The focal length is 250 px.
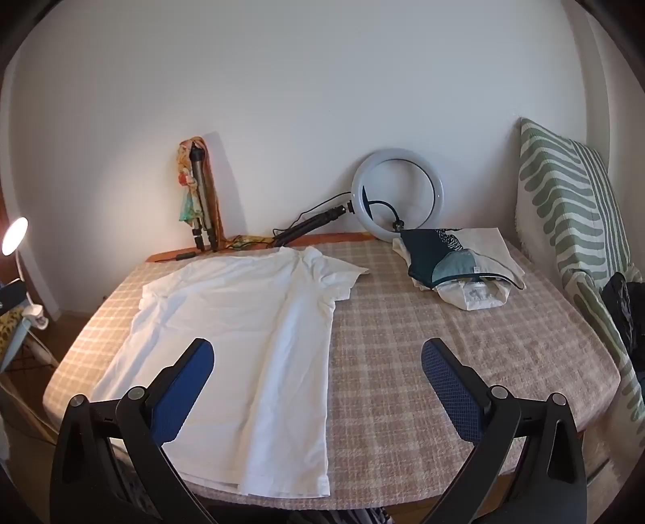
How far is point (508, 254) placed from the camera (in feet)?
1.37

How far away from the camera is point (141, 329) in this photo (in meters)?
0.40

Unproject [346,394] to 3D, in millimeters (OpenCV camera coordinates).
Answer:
(37, 159, 282)

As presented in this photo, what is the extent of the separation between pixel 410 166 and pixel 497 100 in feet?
1.29

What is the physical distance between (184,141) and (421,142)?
2.075 ft

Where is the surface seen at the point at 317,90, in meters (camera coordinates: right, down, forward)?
(0.000, -0.446, 0.509)

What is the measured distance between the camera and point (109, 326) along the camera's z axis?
42.1 cm

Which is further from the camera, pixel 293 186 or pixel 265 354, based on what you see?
pixel 293 186

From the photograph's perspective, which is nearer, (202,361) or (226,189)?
(202,361)

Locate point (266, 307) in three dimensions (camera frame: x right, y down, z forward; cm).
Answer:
(-9.1, 7.2, 43.9)

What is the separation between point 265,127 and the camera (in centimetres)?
56.2

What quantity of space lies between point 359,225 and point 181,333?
1.745 feet

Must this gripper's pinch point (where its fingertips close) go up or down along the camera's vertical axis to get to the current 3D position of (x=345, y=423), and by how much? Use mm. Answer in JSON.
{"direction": "down", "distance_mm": 145}

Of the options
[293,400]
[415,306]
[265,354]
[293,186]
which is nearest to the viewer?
[293,400]

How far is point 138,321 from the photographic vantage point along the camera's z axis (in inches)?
16.21

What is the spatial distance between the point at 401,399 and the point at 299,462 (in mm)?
144

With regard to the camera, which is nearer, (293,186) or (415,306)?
(415,306)

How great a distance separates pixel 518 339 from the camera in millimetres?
300

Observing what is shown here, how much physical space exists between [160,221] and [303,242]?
1.595 ft

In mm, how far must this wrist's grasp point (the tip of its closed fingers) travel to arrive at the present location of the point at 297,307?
305

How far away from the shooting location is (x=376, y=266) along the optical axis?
0.53m

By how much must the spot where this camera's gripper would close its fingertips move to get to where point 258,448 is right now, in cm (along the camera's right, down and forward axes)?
(-6.7, 16.7, 9.2)

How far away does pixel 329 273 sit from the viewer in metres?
0.52

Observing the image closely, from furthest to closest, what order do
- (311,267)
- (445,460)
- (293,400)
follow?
1. (311,267)
2. (293,400)
3. (445,460)

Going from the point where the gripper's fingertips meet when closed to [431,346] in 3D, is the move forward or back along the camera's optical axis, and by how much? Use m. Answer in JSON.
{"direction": "back", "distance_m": 0.033}

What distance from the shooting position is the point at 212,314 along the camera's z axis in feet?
1.41

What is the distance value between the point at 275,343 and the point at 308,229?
0.36 m
